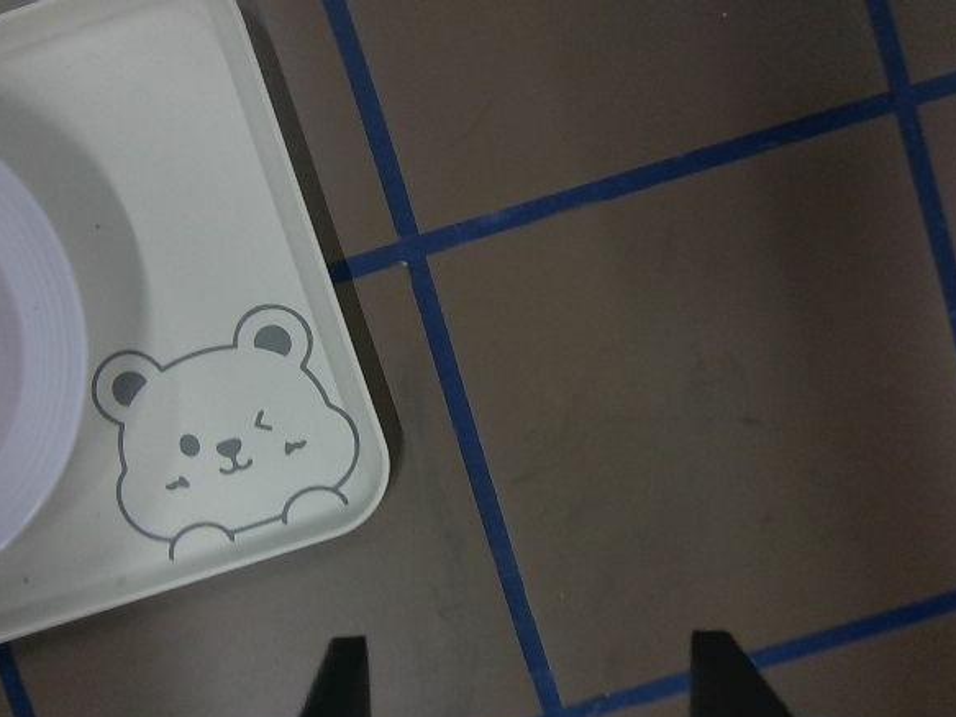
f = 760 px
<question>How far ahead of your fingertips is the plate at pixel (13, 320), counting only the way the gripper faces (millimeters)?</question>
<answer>196 mm</answer>
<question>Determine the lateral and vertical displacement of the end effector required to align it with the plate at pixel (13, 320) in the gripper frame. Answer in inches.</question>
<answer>left by 8.7 in; up by 2.7 in</answer>
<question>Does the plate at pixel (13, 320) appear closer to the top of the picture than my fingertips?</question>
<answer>yes</answer>
